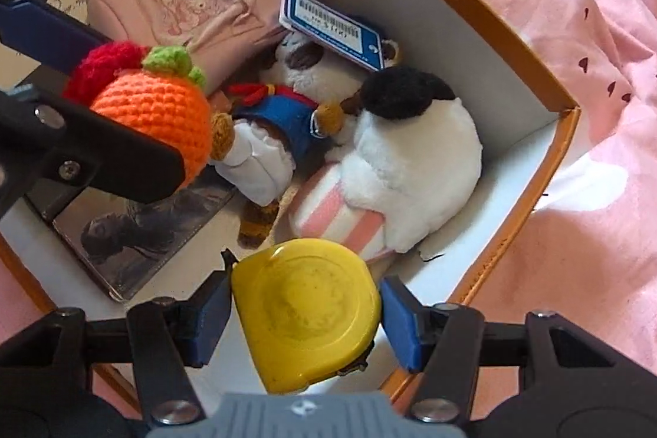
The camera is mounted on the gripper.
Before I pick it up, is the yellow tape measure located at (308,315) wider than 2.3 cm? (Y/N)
Y.

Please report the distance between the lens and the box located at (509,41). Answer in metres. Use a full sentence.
Relative to the camera, the box located at (509,41) sits at a depth of 0.190 m.

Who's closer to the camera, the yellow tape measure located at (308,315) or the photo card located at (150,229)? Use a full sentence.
Depth-wise, of the yellow tape measure located at (308,315) and the photo card located at (150,229), the nearer is the yellow tape measure.

